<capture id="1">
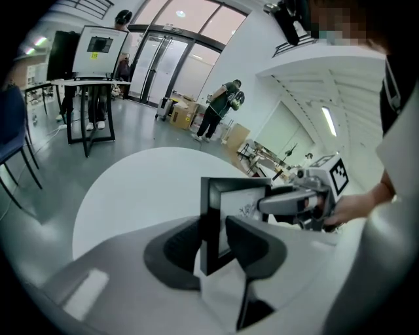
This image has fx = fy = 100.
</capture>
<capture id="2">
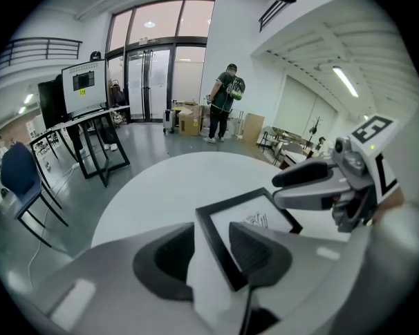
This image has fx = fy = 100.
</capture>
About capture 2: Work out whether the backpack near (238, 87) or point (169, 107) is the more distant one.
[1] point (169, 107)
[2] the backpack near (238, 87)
[1] point (169, 107)

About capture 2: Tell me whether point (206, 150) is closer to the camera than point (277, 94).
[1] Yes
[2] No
[1] Yes

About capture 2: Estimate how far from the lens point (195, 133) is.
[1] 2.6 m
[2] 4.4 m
[1] 2.6 m

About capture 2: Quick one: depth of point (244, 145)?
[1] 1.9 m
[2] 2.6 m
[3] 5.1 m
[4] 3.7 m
[2] 2.6 m

